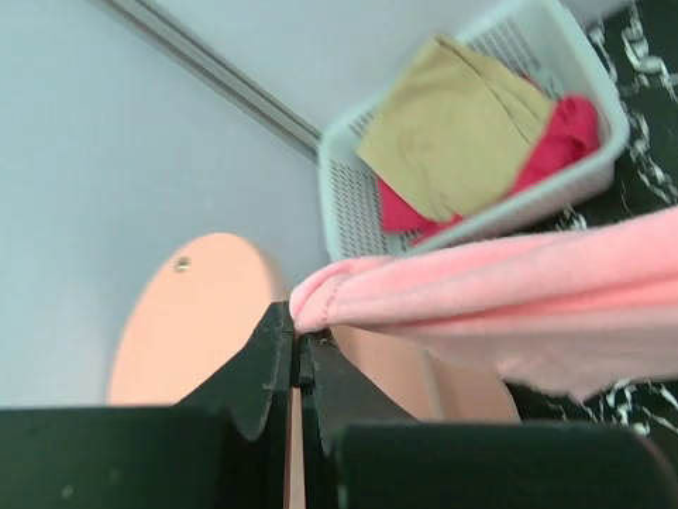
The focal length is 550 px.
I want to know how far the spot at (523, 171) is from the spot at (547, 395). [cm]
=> 24.1
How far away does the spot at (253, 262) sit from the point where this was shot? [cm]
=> 35.3
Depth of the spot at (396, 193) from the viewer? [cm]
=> 73.8
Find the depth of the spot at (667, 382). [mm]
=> 503
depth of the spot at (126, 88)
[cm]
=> 55.2
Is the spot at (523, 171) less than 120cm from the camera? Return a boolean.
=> true
